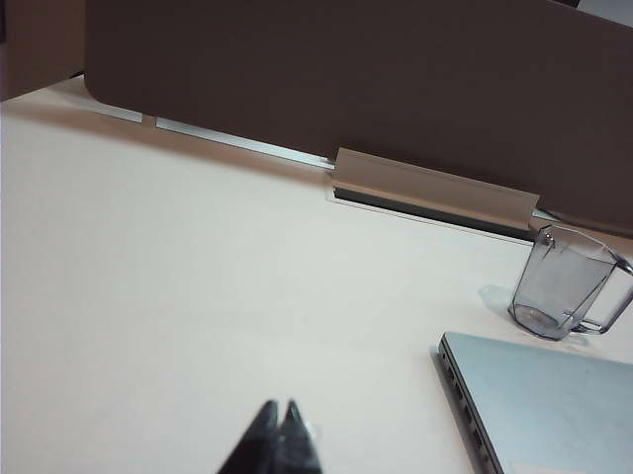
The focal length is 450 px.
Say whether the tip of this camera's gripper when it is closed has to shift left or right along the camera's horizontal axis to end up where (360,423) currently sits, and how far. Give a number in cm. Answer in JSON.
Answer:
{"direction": "right", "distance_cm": 3.4}

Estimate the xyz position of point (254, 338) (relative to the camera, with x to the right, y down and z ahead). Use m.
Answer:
(-0.057, 0.081, 0.364)

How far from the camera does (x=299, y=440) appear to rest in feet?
0.29

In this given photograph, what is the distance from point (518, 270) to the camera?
63.1cm

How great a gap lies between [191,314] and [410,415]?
19.0 cm

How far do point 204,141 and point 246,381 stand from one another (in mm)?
559

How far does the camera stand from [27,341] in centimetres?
30.3

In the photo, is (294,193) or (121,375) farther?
(294,193)

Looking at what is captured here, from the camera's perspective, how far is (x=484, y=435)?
1.007 feet

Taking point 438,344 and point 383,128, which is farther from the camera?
point 383,128

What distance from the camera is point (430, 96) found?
754 mm

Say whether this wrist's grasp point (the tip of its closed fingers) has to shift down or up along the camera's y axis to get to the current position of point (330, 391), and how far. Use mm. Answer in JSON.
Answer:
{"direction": "down", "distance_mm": 76}

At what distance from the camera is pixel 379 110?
766 millimetres

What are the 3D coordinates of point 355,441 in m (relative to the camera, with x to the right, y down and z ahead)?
(0.020, 0.135, 0.298)

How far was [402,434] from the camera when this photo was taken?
0.31 metres

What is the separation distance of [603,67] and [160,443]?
823mm

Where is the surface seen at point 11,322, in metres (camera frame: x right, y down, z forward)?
(-0.219, 0.059, 0.315)

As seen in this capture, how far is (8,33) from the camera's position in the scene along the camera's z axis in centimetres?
95.9

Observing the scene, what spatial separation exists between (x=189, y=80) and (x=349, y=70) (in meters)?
0.26

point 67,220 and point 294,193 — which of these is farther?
point 294,193

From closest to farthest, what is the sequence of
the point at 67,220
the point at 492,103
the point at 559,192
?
the point at 67,220
the point at 492,103
the point at 559,192

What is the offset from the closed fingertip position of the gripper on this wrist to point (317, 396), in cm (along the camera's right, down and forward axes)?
(0.4, 7.7, 23.0)

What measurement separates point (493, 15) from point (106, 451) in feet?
2.42

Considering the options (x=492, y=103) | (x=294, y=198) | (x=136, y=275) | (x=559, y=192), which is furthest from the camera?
(x=559, y=192)

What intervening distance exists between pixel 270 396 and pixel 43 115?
2.076 feet

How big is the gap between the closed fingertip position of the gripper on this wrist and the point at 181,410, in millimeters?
220

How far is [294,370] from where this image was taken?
1.121 feet
